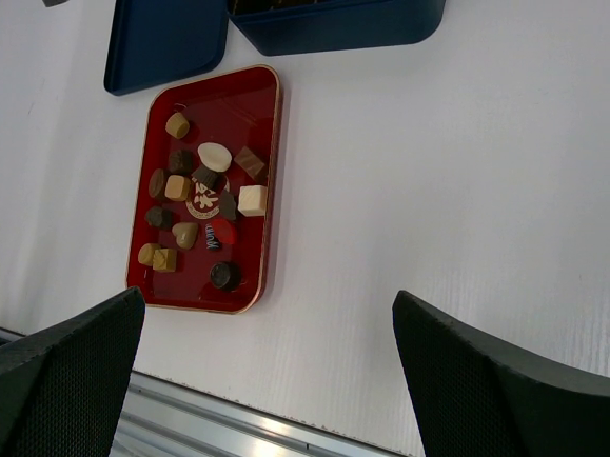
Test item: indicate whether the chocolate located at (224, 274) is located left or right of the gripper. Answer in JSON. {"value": "left"}
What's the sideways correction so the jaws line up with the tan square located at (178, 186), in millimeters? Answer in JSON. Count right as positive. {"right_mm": -98}
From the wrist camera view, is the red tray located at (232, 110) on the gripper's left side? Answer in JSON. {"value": true}
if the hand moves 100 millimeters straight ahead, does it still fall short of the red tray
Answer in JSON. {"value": true}
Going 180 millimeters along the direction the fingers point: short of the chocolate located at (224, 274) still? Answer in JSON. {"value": false}
